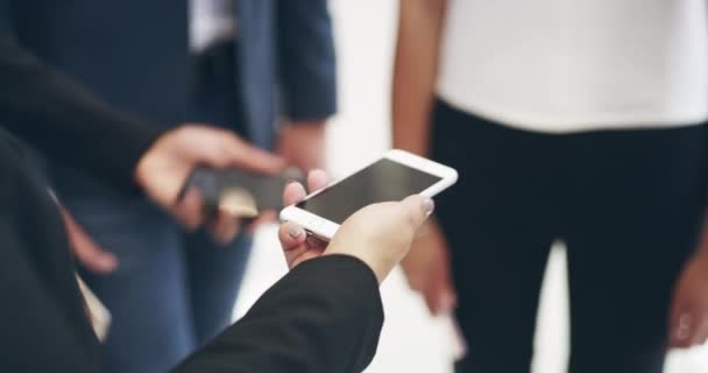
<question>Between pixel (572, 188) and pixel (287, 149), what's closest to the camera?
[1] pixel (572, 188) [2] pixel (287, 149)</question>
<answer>[1]</answer>
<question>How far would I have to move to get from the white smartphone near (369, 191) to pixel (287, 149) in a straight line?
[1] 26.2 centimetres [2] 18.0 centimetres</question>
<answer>[1]</answer>
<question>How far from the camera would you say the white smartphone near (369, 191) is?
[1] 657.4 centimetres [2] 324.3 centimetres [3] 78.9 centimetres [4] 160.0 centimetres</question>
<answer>[3]</answer>
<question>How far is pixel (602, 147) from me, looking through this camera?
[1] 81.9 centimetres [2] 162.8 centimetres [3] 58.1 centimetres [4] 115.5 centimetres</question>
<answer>[1]</answer>
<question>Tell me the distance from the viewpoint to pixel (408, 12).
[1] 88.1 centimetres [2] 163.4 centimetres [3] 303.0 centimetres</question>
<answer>[1]</answer>
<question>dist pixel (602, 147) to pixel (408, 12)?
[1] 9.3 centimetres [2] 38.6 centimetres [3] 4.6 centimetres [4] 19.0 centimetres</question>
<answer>[4]</answer>
